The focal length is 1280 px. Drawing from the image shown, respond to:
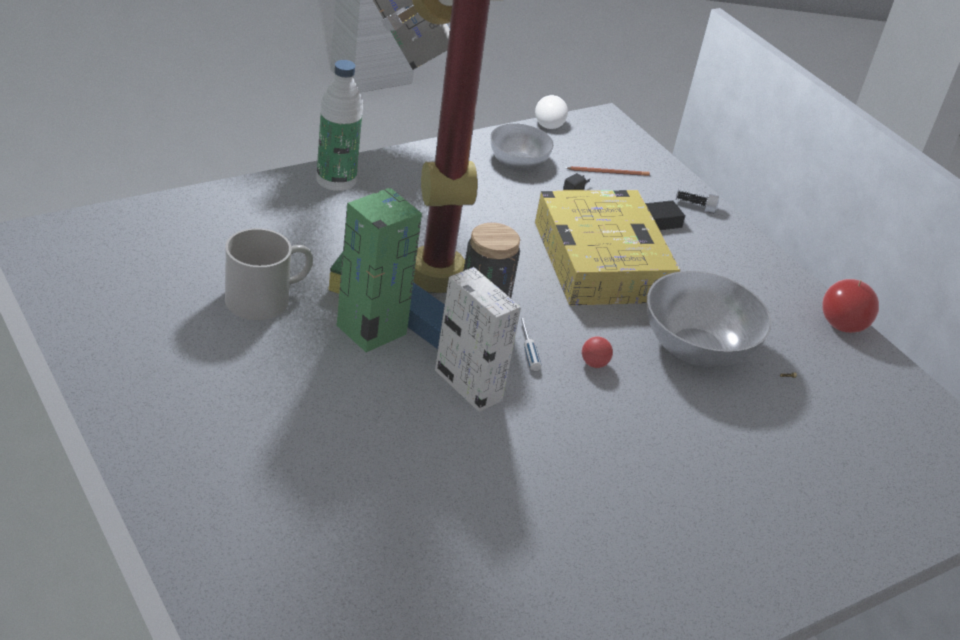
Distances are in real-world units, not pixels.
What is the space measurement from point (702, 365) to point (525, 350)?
243 mm

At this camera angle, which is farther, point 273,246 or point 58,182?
point 58,182

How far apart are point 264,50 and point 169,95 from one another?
1.344 ft

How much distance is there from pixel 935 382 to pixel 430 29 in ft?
2.94

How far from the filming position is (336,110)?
1898 mm

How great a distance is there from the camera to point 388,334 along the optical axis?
1714 millimetres

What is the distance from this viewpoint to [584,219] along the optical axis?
1910 mm

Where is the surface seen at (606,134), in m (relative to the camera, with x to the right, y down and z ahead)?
(0.221, -0.324, 2.233)

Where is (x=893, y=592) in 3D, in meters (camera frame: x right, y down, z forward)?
(0.494, 0.325, 1.524)

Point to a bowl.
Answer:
(520, 146)

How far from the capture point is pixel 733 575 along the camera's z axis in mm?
1490

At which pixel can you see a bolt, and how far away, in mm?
(700, 200), 2074 mm

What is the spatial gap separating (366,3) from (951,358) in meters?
2.20

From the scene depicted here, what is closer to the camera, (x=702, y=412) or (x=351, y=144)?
(x=702, y=412)

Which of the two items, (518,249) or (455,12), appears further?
(518,249)

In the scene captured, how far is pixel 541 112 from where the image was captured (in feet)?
7.18

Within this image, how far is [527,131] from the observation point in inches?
84.13

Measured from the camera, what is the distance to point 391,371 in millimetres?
1682

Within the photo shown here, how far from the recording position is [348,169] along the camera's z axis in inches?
77.55
